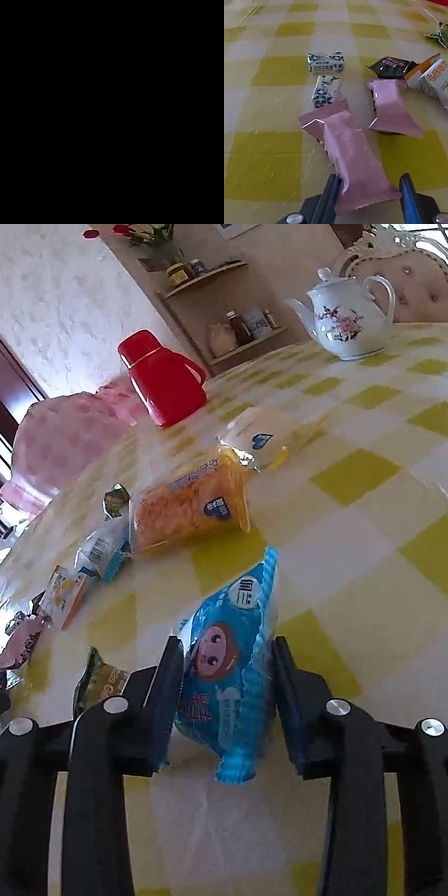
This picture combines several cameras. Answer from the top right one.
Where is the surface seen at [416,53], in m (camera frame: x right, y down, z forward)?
(0.108, -0.083, 0.261)

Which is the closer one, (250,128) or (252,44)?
(250,128)

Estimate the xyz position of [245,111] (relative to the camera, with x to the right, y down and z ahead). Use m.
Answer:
(-0.080, -0.001, 0.170)

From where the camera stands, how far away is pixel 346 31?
0.29 metres

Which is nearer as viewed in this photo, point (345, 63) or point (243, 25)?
point (345, 63)

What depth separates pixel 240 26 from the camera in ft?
0.98

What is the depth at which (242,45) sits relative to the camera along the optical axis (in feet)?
0.83

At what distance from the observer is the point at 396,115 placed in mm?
137

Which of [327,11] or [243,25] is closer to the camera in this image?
[243,25]

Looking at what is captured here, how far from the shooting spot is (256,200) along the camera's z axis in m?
0.12

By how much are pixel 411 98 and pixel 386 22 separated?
0.20m

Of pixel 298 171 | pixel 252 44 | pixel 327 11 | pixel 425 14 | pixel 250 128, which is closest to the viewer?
pixel 298 171

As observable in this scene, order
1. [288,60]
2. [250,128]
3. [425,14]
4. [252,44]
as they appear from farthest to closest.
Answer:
[425,14] > [252,44] > [288,60] > [250,128]

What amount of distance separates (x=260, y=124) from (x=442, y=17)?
469 millimetres

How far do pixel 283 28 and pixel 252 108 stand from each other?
17.2 cm

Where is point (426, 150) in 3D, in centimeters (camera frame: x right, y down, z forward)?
(7.1, 3.0, 14.9)

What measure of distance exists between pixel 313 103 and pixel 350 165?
0.07 m

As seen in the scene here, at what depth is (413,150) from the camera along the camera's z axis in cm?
14.9

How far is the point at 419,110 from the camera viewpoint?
0.18 metres

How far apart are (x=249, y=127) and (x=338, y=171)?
8.6 centimetres

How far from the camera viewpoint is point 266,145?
5.80 inches

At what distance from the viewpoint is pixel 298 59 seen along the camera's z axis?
0.23 metres

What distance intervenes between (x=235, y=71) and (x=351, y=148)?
167mm
